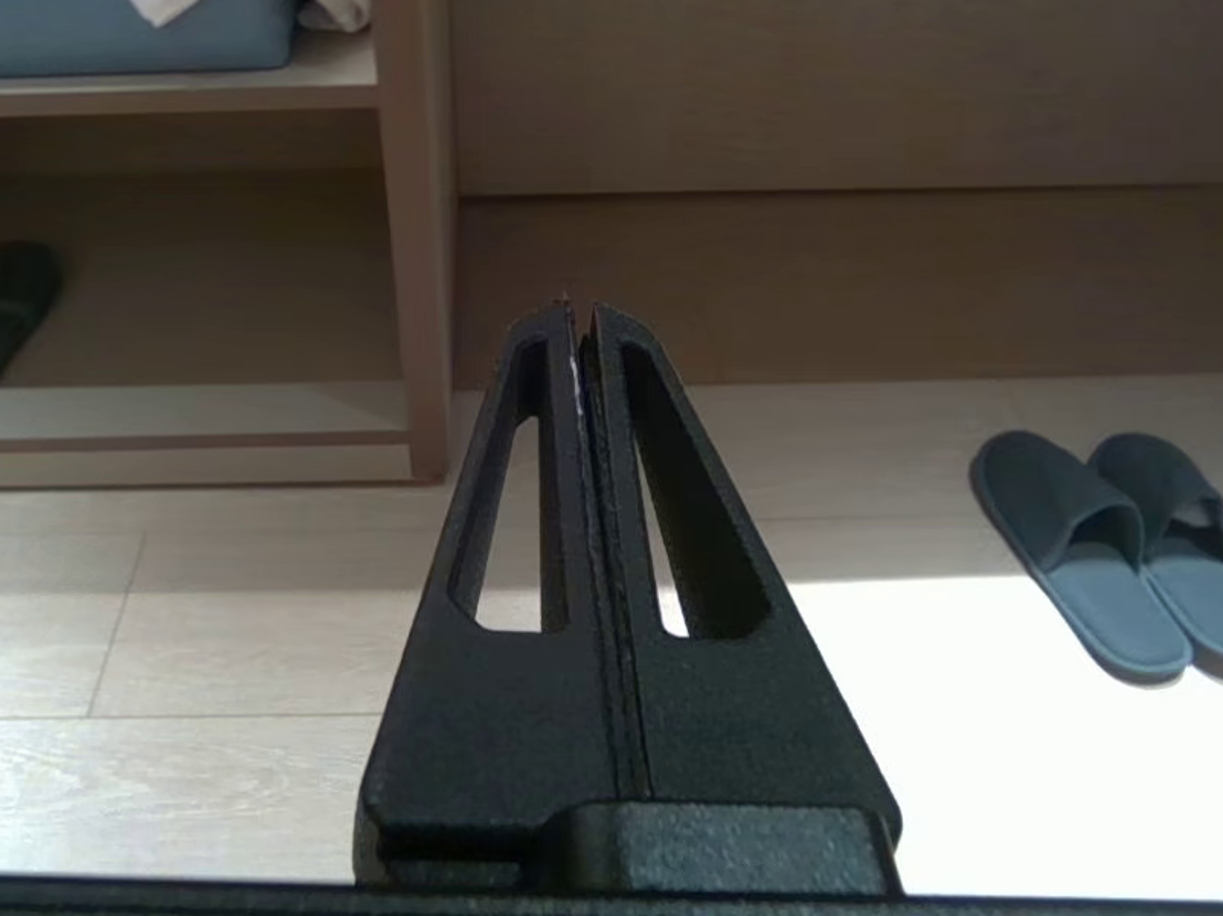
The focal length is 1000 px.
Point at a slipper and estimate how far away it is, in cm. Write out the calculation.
Location: (1068, 522)
Edge pixels: (1003, 433), (1181, 670)
Size in pixels = √((1181 − 1003)² + (670 − 433)²) = 296 px
True size ≈ 26.2 cm
Distance from the camera = focal length × true size ÷ size in pixels = 1000 × 26.2 ÷ 296 = 88.5 cm
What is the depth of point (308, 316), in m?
1.090
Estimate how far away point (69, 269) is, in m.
1.161
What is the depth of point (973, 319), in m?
1.173
